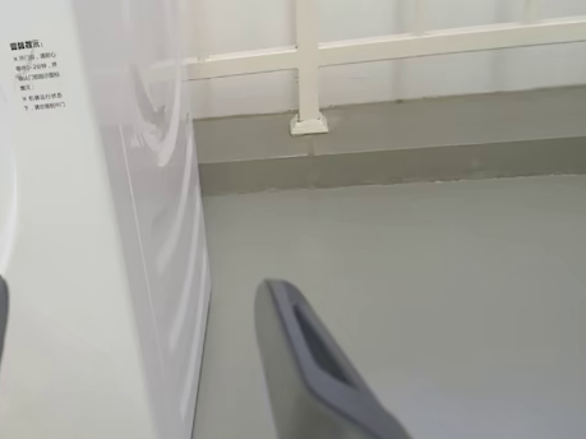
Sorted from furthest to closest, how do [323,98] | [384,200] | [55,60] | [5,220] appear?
[323,98] > [384,200] > [5,220] > [55,60]

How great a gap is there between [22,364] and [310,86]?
85.5 centimetres

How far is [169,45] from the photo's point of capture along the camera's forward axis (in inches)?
24.96

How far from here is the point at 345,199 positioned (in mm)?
1190

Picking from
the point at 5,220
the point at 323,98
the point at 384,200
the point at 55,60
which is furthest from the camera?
the point at 323,98

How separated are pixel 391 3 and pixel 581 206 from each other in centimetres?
46.2

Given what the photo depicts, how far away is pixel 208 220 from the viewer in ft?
3.779

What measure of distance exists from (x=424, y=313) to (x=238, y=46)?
608 mm

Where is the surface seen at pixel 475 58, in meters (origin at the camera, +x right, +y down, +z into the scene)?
(0.340, -0.313, 1.335)

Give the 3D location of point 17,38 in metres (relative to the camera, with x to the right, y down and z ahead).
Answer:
(-0.162, -0.109, 0.347)

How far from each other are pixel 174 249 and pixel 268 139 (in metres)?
0.649

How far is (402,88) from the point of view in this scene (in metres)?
1.357

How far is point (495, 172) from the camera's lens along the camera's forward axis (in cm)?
123.4

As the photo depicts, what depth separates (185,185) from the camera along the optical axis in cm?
71.2

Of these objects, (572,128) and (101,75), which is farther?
(572,128)

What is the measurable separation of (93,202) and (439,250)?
716 millimetres

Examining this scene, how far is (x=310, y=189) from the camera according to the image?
1233mm

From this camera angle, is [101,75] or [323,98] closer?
[101,75]

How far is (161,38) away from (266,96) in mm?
712

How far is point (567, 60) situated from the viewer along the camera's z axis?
1.346 m

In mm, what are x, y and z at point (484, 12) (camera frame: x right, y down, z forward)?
(331, -371, 1233)

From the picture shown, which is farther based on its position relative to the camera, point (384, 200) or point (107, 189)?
point (384, 200)

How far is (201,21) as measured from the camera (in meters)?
1.173
